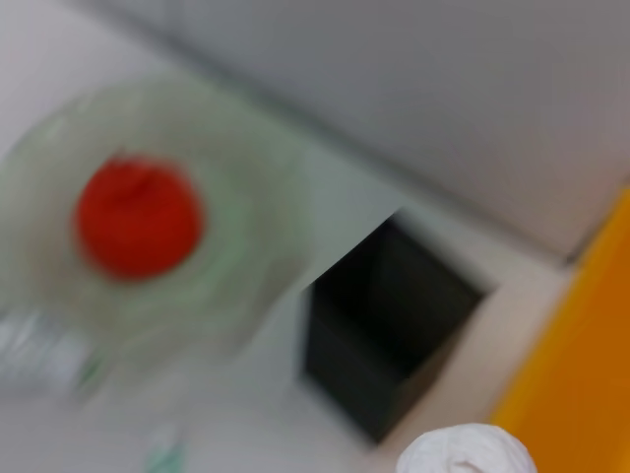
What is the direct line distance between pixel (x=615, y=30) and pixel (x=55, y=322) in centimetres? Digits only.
39.2
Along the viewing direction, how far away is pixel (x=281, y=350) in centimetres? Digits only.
40.1
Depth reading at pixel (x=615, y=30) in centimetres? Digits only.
33.9
